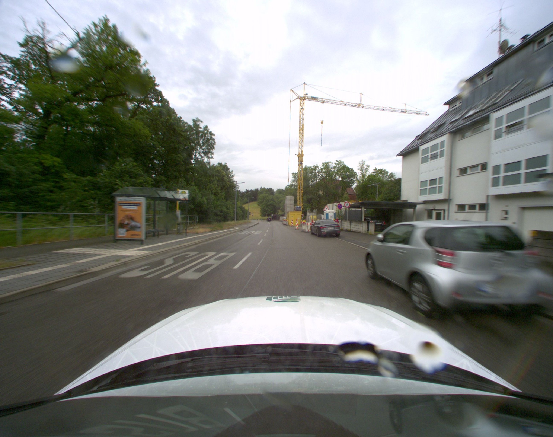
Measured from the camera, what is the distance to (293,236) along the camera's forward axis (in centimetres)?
1713

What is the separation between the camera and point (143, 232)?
9.81 metres

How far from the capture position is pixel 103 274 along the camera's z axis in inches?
219

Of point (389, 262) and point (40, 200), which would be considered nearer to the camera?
point (389, 262)

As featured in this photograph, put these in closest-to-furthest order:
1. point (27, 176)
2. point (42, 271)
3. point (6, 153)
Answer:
point (42, 271), point (6, 153), point (27, 176)

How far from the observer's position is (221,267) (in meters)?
6.42

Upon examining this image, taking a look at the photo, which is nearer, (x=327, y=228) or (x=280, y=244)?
(x=280, y=244)

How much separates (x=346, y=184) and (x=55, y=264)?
57232 millimetres

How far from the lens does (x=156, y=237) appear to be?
1261cm

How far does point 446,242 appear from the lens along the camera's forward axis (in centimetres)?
312

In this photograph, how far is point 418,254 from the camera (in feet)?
11.1

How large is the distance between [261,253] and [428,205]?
1773 centimetres

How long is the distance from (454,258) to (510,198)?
1479cm

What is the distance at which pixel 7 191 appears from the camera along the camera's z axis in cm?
1051

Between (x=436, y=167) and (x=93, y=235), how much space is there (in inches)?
974

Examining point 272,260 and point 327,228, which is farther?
point 327,228

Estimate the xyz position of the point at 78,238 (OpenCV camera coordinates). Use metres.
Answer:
(-10.22, 1.07, 10.47)

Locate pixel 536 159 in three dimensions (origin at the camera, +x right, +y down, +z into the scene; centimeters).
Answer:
(1338, -296, 1082)

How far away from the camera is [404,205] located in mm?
19393

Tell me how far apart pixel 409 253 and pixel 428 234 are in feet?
1.48

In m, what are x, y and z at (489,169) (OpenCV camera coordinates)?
(13.25, -2.99, 13.09)

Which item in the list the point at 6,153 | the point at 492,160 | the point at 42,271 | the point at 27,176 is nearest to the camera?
the point at 42,271

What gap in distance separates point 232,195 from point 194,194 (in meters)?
30.6
